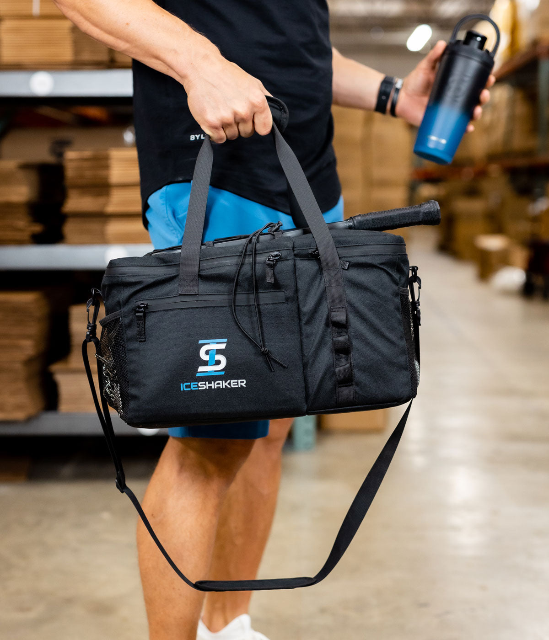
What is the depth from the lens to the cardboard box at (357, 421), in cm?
250.2
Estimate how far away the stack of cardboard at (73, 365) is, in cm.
201.8
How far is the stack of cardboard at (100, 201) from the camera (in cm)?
196.6
